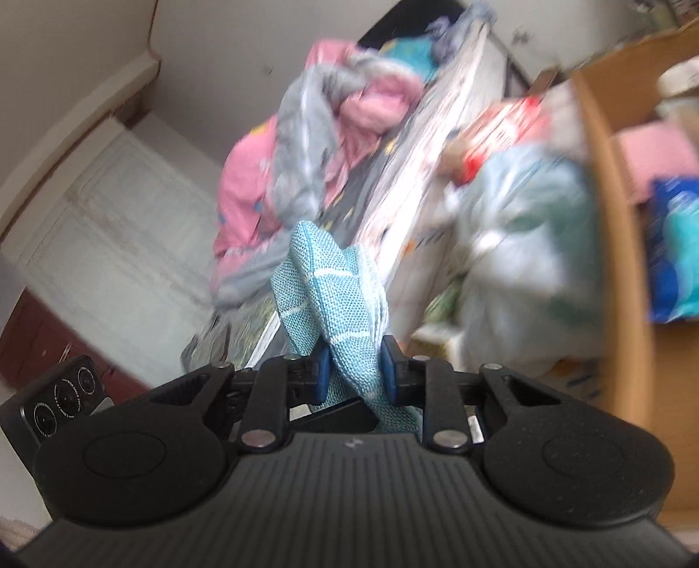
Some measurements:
I need to know which of the spot at [603, 183] and the tied whitish plastic bag at pixel [516, 262] is farther from the camera. The tied whitish plastic bag at pixel [516, 262]
how far away is the spot at [243, 381] from the camera in this shot
Give it in cm. 8.6 centimeters
What's the straight distance from the tied whitish plastic bag at pixel [516, 262] over to the spot at [203, 104] (cm)? 343.8 centimeters
What depth would a depth sensor at the camera report for the spot at [361, 292] (cm)? 13.4 centimeters
From this vantage point, how far off is the spot at [189, 169] (cm)? 321.5 centimeters
From this vantage point, how far off is the spot at [513, 358] (cm)? 22.3 centimeters
Looking at this photo, what's the depth of the spot at [203, 104] (cm)? 274.9 centimeters
